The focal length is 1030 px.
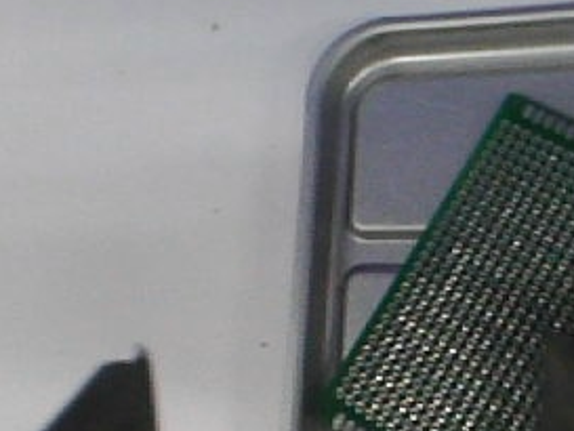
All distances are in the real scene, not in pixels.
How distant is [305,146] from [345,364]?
1.93 inches

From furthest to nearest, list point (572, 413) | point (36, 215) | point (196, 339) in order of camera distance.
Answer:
point (36, 215), point (196, 339), point (572, 413)

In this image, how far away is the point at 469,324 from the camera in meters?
0.214

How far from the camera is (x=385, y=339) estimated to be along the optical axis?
0.719 feet

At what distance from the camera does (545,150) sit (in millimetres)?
218

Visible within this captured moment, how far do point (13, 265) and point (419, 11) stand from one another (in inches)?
4.59

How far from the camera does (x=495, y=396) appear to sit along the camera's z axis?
0.684 feet

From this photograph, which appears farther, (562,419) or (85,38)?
(85,38)

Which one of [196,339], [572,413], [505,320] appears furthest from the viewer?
[196,339]

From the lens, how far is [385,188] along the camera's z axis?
0.750 feet

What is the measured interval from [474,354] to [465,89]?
0.192 feet

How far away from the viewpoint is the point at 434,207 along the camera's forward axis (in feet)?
0.733

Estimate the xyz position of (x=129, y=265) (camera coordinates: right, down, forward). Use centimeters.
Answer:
(-3.7, 1.2, 24.8)

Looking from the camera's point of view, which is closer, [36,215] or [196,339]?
[196,339]

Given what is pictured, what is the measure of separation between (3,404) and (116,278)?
39mm

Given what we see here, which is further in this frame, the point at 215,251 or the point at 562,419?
the point at 215,251

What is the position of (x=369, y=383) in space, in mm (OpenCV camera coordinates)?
(17, 35, 218)

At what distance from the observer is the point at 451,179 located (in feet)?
0.734

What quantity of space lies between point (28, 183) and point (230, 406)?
80 mm

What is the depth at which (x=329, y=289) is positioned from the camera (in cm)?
22.6

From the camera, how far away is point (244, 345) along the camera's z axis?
0.233 metres

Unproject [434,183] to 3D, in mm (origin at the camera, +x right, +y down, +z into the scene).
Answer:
(32, -7, 225)

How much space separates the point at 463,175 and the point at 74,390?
0.334 ft
